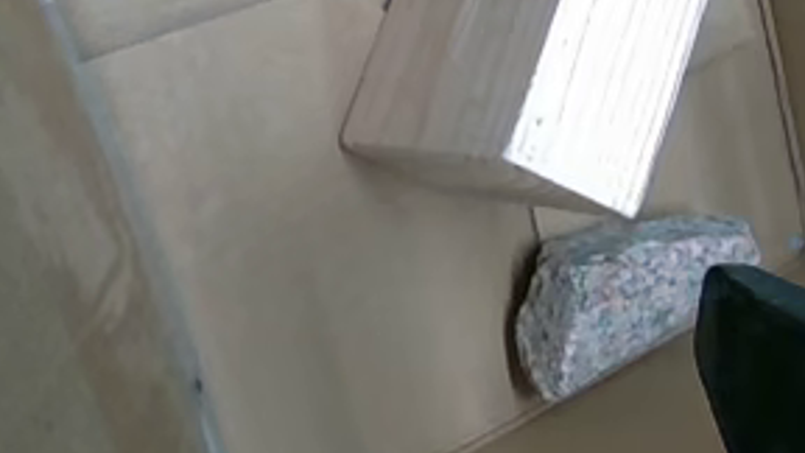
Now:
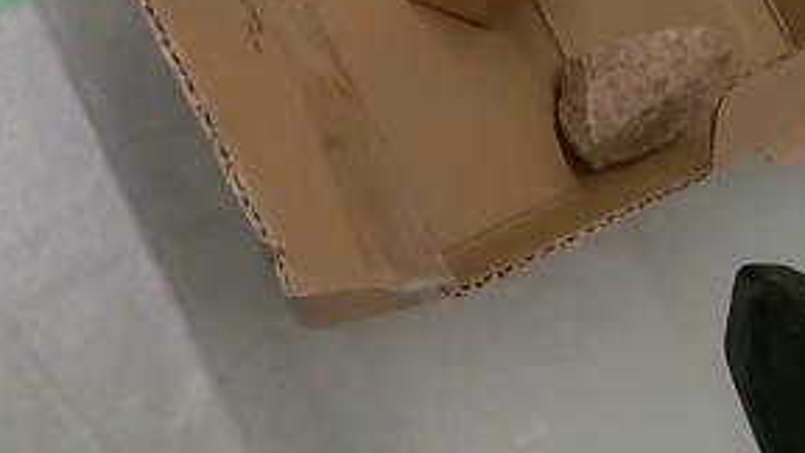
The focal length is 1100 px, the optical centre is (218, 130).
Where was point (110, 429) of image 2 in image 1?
out of view
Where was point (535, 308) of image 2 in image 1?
out of view
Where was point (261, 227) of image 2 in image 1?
out of view
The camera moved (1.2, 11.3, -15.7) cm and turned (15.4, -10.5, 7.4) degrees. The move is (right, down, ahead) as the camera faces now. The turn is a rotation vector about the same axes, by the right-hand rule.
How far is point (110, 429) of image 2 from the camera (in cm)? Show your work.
Match in image 1: out of view, so can't triangulate
Depth ~ 34.4 cm
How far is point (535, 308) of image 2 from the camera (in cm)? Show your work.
Match in image 1: out of view, so can't triangulate
Depth ~ 38.7 cm
